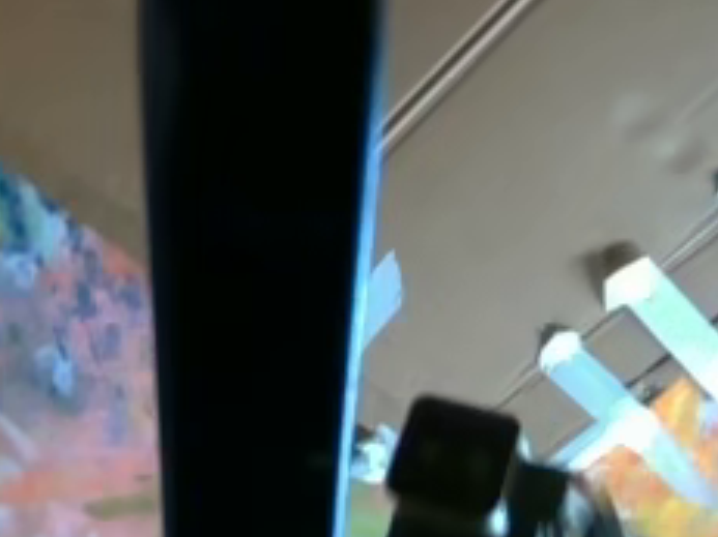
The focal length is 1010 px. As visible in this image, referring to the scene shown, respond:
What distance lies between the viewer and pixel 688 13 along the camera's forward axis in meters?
0.93

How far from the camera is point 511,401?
115.0cm

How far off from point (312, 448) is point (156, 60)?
23mm

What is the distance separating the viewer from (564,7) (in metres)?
0.93

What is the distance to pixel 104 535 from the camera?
1.26 meters

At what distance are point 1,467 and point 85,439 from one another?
0.390ft

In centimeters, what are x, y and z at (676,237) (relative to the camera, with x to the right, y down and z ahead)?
(31.1, -3.2, 104.2)

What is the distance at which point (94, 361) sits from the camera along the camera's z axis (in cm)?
112.1

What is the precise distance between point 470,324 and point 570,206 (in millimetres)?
168

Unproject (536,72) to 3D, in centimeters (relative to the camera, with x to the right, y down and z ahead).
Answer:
(16.2, -18.4, 95.9)

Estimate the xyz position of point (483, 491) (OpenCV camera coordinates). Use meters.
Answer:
(0.041, 0.076, 0.351)

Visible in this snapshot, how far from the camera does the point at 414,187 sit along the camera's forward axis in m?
1.02

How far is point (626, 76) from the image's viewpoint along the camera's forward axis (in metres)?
0.96

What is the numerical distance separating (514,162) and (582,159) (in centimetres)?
6.5

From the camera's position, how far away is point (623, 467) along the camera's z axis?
1192 mm

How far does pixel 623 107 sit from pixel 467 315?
269mm

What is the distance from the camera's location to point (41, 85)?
3.111ft
